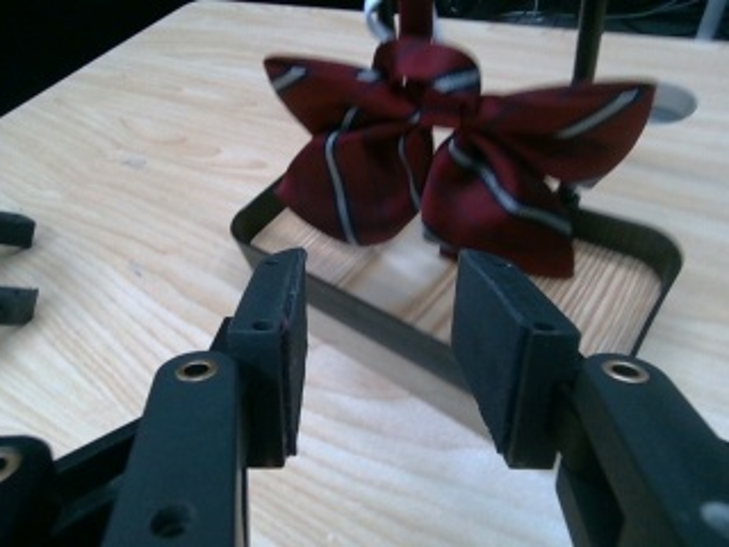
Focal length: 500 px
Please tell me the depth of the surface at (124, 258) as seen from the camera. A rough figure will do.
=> Depth: 12 in.
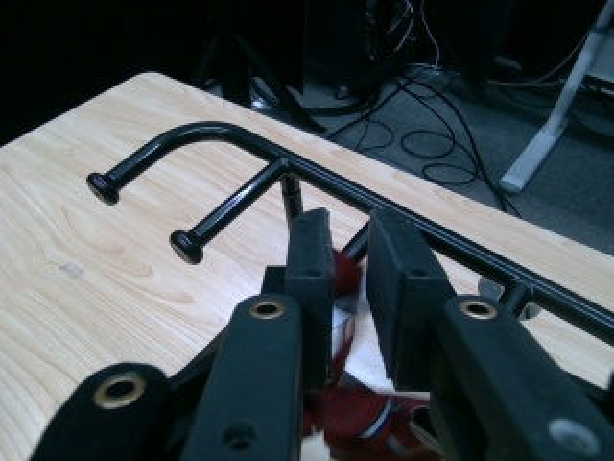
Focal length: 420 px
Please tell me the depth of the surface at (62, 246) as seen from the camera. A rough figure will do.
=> Depth: 15 in.
